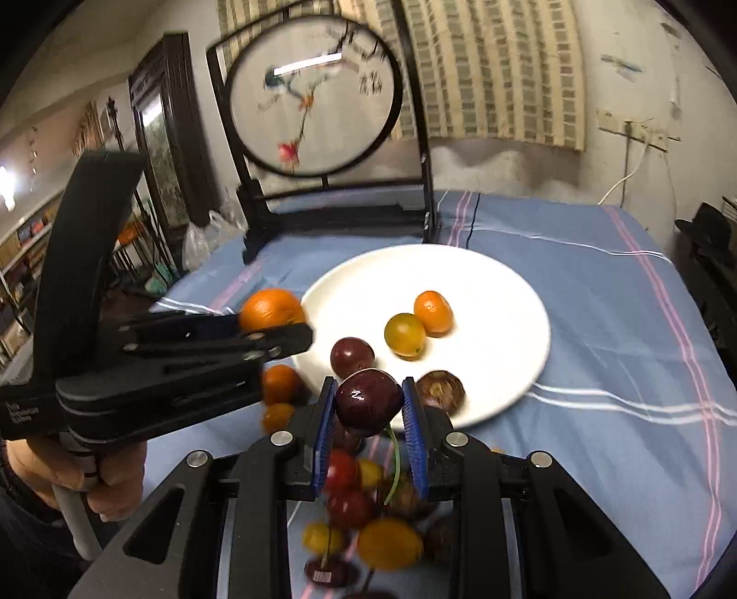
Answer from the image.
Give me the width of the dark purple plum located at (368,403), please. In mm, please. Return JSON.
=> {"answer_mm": 25}
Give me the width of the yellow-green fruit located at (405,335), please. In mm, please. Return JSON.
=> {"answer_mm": 38}
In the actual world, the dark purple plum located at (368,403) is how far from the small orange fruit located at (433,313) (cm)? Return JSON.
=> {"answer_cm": 17.2}
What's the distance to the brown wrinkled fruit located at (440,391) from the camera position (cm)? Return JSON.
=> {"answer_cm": 20.1}
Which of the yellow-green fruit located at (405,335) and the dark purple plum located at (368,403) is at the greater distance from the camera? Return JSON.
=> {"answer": "yellow-green fruit"}
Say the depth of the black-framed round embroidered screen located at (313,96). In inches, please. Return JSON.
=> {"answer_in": 13.2}
